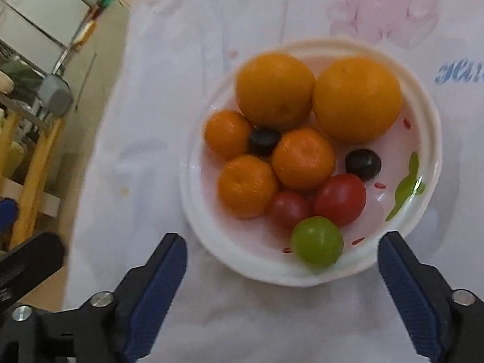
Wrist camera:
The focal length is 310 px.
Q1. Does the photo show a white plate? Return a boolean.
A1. True

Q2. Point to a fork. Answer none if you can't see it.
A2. none

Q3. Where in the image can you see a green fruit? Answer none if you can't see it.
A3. column 317, row 241

